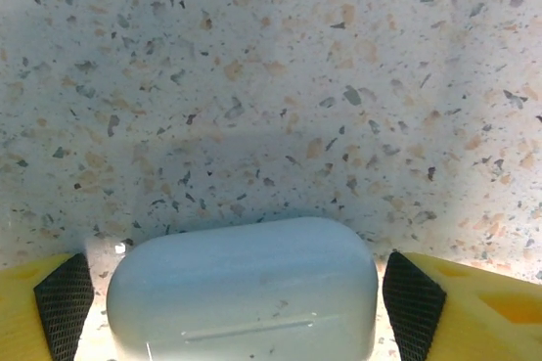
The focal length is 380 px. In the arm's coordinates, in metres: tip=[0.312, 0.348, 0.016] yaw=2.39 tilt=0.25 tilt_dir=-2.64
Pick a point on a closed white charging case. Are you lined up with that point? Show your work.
Closed white charging case: at (244, 289)
Spot straight below the gripper: (236, 273)
Error right in the image ≈ 0.000 m
Error up in the image ≈ 0.006 m, ignoring height (the point only appears below the landing spot because of the viewpoint)
Image right, in the arm's axes = (cos(yaw), sin(yaw)) = (cos(2.39), sin(2.39)) = (-0.731, 0.683)
Image up, in the arm's axes = (-sin(yaw), cos(yaw)) = (-0.683, -0.731)
Move = error right * image right + error up * image up = 0.000 * (-0.731, 0.683) + 0.006 * (-0.683, -0.731) = (-0.004, -0.004) m
New position = tip + move = (0.312, 0.348) + (-0.004, -0.004) = (0.308, 0.344) m
Distance to move = sqrt((-0.004)^2 + (-0.004)^2) = 0.006 m
Lined up (within 0.02 m)? 0.006 < 0.02, so yes
